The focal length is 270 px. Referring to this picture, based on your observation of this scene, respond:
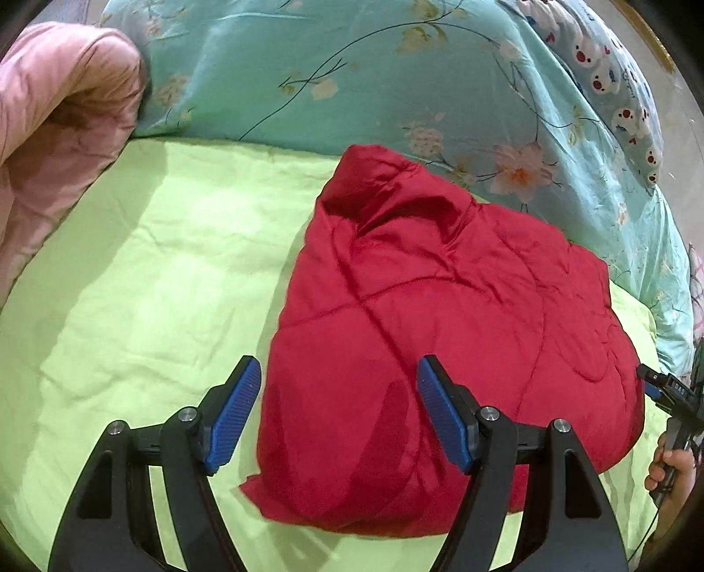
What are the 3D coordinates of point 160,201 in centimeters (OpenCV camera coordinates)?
(-20.6, -10.0, 25.4)

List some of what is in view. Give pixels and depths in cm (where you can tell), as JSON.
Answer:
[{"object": "teal floral quilt", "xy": [353, 78], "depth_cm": 24.5}, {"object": "pink garment", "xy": [56, 114]}, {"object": "lime-green sheet", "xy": [132, 286], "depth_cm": 20.1}, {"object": "red quilted jacket", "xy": [441, 335], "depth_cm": 14.2}]

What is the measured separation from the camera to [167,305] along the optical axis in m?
0.202

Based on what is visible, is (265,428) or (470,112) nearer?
(265,428)

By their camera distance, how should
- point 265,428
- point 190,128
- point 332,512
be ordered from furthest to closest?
point 190,128 → point 265,428 → point 332,512

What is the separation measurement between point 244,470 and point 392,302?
15.1cm

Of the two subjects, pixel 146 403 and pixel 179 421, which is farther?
pixel 146 403

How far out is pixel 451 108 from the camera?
0.256 metres

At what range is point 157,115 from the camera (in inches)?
10.59

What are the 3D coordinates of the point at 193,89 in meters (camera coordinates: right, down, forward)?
(-0.190, -0.261, 0.247)

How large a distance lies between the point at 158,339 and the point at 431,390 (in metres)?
0.202

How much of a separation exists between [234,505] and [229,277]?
0.626 ft

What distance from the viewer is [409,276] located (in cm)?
16.6

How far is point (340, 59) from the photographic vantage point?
0.743 feet

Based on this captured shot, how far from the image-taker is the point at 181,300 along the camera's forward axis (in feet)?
0.681

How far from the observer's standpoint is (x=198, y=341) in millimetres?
193

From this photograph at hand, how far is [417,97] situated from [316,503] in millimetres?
375

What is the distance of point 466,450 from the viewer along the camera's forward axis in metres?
0.061
